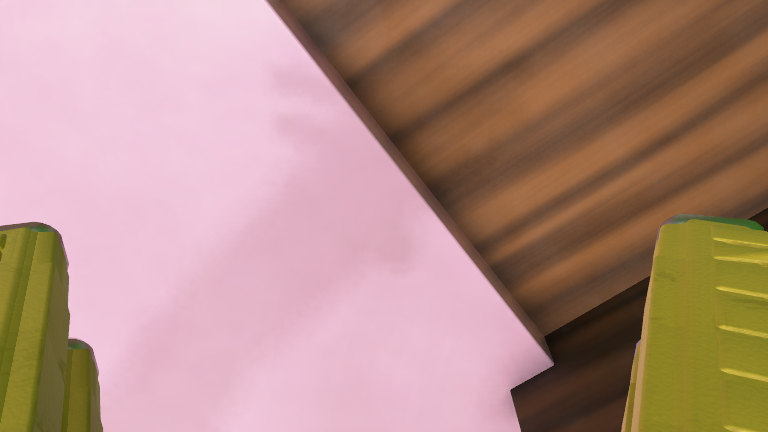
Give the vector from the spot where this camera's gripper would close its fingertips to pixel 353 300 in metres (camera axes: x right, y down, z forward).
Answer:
(-0.016, 0.040, 0.312)

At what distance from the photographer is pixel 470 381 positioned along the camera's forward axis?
1.602 ft

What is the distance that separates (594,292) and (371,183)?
20.2cm

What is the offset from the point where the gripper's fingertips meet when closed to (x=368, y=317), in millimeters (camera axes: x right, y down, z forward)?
(-6, 53, 318)

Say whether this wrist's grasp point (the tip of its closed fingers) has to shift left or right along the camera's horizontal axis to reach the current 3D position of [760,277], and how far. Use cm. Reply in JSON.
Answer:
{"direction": "right", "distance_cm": 6.8}

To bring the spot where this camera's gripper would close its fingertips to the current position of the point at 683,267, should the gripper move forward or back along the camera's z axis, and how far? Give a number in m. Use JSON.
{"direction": "back", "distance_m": 0.031}

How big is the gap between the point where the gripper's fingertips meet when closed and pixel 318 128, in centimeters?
27.0

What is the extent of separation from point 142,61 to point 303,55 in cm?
9.6

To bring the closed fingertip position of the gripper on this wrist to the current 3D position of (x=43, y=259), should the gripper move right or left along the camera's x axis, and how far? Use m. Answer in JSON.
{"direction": "left", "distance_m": 0.059}

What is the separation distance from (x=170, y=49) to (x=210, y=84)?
30 mm

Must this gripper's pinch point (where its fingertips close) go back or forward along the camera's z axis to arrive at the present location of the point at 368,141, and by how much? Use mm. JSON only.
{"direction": "forward", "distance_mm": 262}

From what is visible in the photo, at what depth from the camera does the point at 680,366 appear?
91 mm

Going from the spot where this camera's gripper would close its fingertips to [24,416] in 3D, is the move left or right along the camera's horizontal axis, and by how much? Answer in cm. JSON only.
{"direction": "left", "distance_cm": 4.2}

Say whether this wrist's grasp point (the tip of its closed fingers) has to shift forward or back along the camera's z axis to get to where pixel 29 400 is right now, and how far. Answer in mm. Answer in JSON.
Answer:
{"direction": "back", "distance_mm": 57}

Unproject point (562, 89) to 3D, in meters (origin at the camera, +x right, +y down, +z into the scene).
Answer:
(0.118, -0.084, 0.429)

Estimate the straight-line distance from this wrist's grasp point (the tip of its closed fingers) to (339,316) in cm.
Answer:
32.3

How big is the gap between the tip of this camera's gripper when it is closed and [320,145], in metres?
0.272

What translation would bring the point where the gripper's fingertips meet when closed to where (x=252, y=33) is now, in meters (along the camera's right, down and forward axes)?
(-0.071, -0.126, 0.233)

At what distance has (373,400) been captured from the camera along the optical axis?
49.6 centimetres

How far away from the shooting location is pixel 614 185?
45.9 centimetres
